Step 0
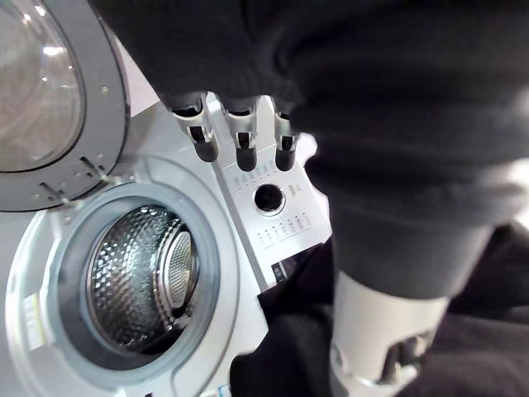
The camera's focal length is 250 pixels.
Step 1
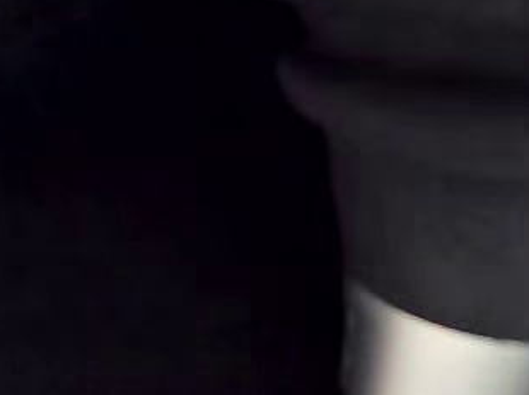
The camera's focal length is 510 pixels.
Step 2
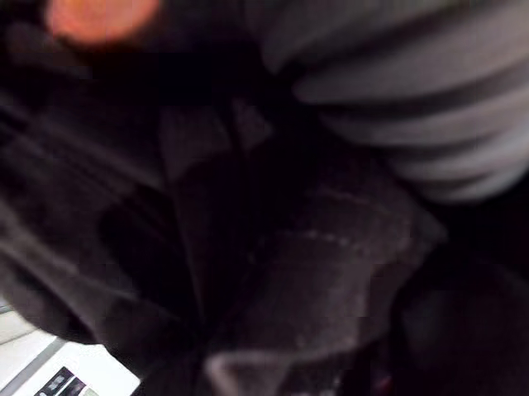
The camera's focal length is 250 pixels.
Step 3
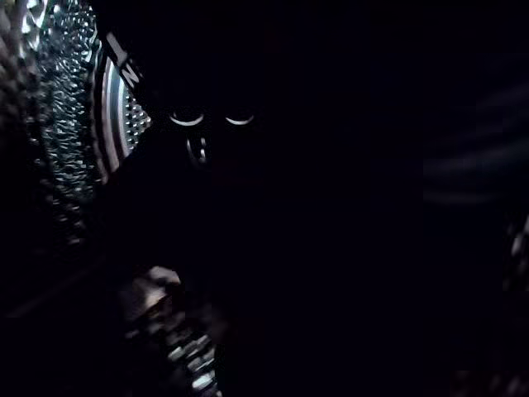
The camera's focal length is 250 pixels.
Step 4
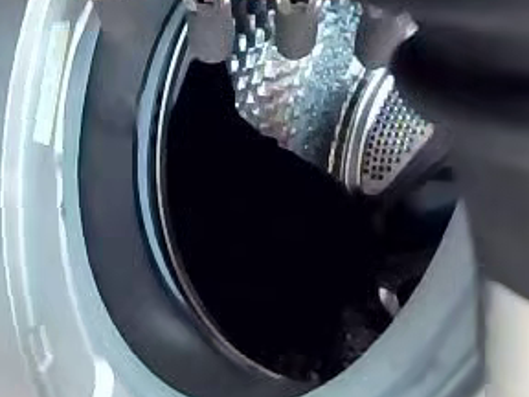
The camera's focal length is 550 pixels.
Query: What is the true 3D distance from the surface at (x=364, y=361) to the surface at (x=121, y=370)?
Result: approx 0.172 meters
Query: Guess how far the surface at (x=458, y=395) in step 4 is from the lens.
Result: It's roughly 0.179 meters from the lens.
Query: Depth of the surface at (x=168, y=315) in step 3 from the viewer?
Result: About 0.077 meters.
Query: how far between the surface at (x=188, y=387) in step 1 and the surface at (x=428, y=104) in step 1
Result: Estimated: 0.056 meters.
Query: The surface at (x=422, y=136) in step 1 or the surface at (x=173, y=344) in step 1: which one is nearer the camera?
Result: The surface at (x=422, y=136) in step 1 is nearer.
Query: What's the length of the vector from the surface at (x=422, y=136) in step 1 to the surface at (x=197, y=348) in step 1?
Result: I get 0.048 meters.
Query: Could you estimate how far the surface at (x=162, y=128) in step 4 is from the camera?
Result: 0.412 meters or so.
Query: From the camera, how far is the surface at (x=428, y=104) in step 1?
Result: It's roughly 0.063 meters from the lens.
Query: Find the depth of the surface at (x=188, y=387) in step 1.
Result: Estimated at 0.084 meters.
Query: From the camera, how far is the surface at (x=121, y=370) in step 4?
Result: That's 0.330 meters.
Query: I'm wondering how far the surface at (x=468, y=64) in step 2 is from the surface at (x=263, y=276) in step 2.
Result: I'd say 0.084 meters.
